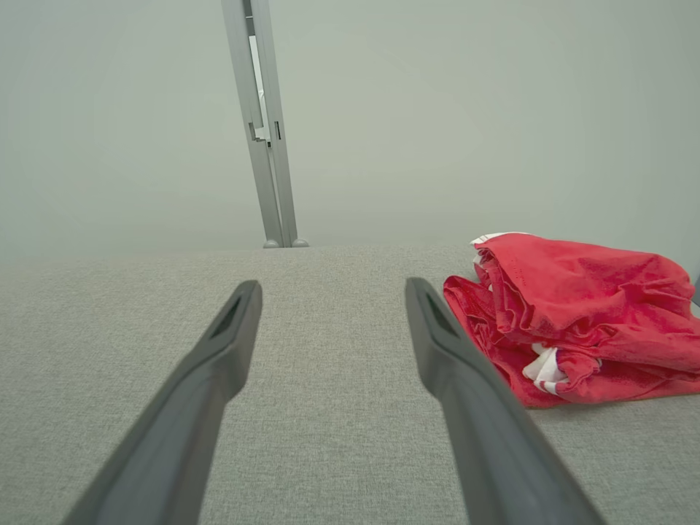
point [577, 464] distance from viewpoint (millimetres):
238
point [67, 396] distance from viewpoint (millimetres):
284
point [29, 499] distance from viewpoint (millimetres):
217
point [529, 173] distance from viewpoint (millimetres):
743
